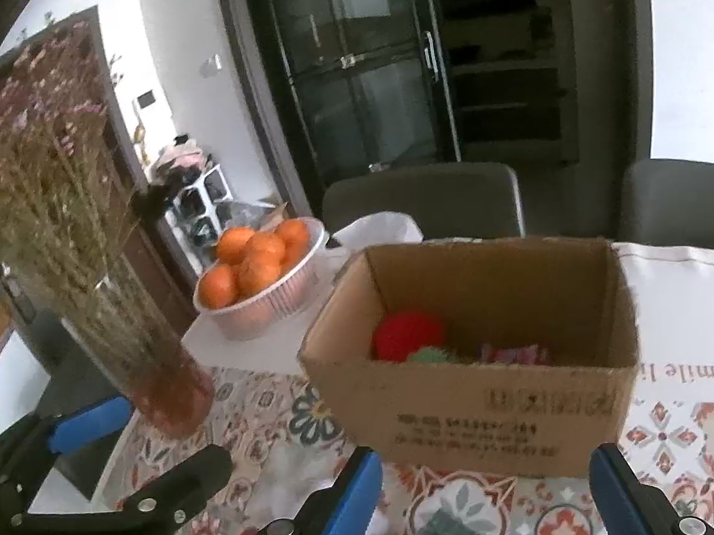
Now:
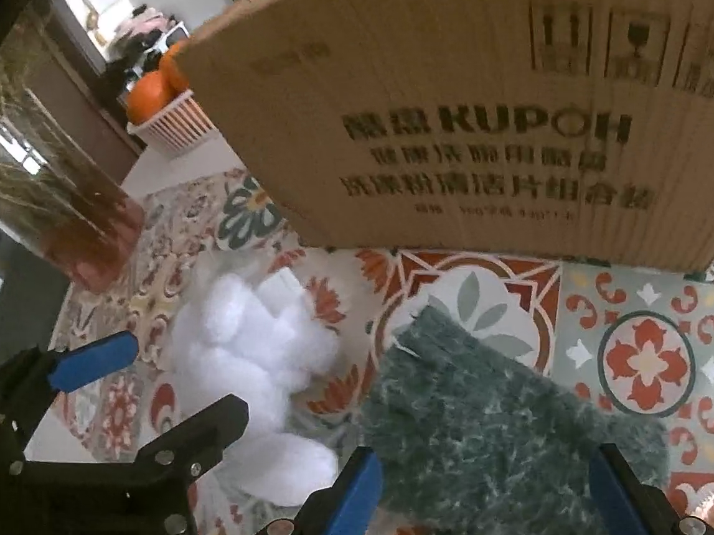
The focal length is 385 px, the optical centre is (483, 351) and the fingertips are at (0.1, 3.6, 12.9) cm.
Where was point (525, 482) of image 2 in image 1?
out of view
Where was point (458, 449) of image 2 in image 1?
out of view
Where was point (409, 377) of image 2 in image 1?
out of view
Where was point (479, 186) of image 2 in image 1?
[466, 447]
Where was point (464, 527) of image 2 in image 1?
out of view
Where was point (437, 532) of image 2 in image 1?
out of view
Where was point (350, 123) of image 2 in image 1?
[400, 417]
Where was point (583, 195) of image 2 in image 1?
[520, 451]
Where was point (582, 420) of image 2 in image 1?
out of view
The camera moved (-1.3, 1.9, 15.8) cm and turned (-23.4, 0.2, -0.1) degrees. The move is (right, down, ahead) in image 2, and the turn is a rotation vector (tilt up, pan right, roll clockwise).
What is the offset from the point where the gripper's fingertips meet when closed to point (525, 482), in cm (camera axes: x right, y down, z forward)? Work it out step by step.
In image 1: out of view, so can't triangulate
Estimated depth ≈ 13.8 cm
Right of the camera ≈ 1.6 cm
Down from the camera ≈ 4.9 cm
Offset = (right, down, depth) - fingertips = (1.6, 4.9, 13.8) - (0.1, 3.6, 12.9) = (1.5, 1.3, 0.9) cm
Between the fingers? maybe
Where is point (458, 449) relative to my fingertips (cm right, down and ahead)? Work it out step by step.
In image 1: out of view, so can't triangulate
Estimated depth ≈ 13.9 cm
Right of the camera ≈ -0.9 cm
Down from the camera ≈ 3.7 cm
Offset = (right, down, depth) - fingertips = (-0.9, 3.7, 13.9) - (0.1, 3.6, 12.9) = (-1.0, 0.1, 1.0) cm
Between the fingers? maybe
